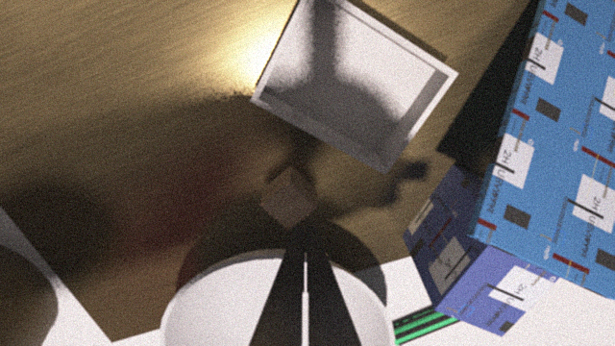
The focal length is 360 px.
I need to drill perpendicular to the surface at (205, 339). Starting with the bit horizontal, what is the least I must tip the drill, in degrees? 44
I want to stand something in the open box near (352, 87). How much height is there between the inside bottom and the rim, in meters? 0.021
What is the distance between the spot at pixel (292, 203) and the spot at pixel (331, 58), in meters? 0.083
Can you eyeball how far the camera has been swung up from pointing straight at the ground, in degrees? 24
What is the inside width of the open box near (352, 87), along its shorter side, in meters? 0.057
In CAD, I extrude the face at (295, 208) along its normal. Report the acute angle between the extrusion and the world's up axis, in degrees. 0
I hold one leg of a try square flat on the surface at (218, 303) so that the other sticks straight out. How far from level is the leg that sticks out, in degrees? 58
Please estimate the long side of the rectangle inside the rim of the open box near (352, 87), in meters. 0.077
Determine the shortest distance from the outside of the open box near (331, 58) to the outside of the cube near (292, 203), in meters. 0.029
